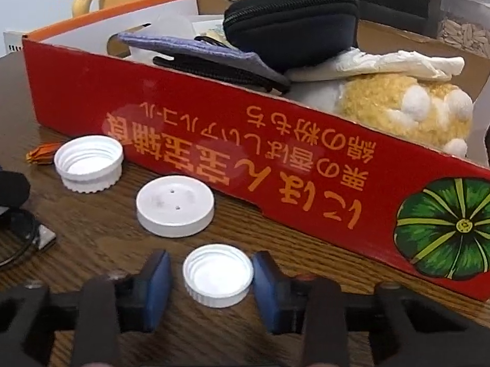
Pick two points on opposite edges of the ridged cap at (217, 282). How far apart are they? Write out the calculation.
Actual span ≈ 2.7 cm
Endpoints: (217, 244), (217, 308)
Apparent span = 308 − 244 = 64 px
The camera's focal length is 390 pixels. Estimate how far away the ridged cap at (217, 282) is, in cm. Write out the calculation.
Distance = focal length × actual span / apparent span = 390 × 2.7 / 64 = 16.5 cm
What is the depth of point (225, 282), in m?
0.153
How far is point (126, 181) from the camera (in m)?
0.225
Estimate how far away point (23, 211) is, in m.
0.188
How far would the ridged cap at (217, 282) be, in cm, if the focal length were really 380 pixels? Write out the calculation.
Distance = focal length × actual span / apparent span = 380 × 2.7 / 64 = 16.0 cm
